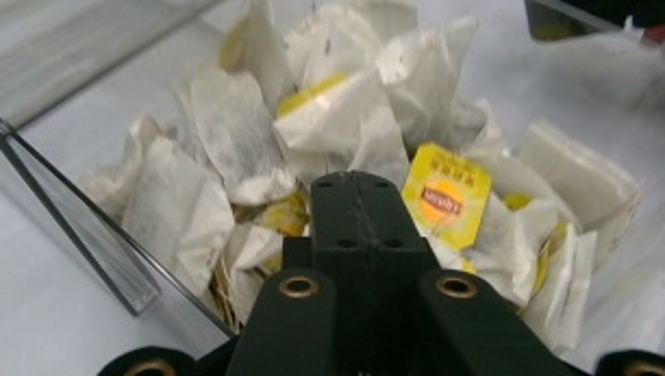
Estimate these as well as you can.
Q1. Please give distance of the spot at pixel (333, 242) from the spot at pixel (413, 127). Give it in millimeters.
A1. 90 mm.

Q2. At which pixel can you see a yellow tagged sachet, and how far away, in millimeters?
A2. (444, 194), 161 mm

Q3. How far into the scene is the tea bags @ (331, 129), counting from the camera (millimeters)?
A3. 154 mm.

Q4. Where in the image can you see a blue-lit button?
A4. No blue-lit button in view.

